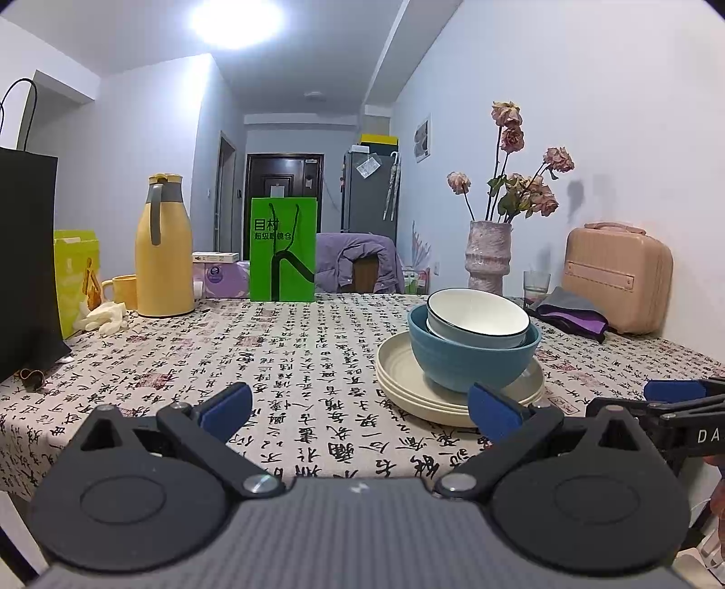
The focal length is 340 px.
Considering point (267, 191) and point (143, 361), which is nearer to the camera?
point (143, 361)

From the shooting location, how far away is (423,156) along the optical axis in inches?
101.35

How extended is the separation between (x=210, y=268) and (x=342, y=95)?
395.3 centimetres

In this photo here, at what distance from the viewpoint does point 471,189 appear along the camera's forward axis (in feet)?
5.873

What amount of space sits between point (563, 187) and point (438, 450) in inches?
44.25

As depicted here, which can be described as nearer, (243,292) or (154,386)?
(154,386)

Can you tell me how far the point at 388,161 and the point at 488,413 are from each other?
3596 millimetres

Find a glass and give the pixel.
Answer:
[537, 283]

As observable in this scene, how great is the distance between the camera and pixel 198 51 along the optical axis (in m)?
2.377

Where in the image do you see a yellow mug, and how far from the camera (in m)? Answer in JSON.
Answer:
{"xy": [120, 290], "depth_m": 0.683}

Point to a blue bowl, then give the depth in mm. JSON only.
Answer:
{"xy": [471, 357], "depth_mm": 292}

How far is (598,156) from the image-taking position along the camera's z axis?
801 mm

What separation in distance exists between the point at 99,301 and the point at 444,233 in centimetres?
204.7

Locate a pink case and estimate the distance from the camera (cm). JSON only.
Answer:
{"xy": [616, 276], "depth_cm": 63.9}

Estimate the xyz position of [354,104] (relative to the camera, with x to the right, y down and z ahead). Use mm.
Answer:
(-86, -2731, 4148)

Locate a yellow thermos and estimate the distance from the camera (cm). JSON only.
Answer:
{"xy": [163, 253], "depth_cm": 62.9}

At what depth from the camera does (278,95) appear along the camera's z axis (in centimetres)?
380.1

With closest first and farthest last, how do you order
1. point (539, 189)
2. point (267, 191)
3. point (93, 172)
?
point (539, 189), point (93, 172), point (267, 191)

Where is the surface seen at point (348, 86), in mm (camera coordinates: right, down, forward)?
(-148, -2627, 3539)

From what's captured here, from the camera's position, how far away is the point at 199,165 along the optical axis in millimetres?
2859

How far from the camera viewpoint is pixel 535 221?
1.205 metres

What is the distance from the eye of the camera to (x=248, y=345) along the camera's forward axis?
1.736ft

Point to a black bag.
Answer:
(25, 262)
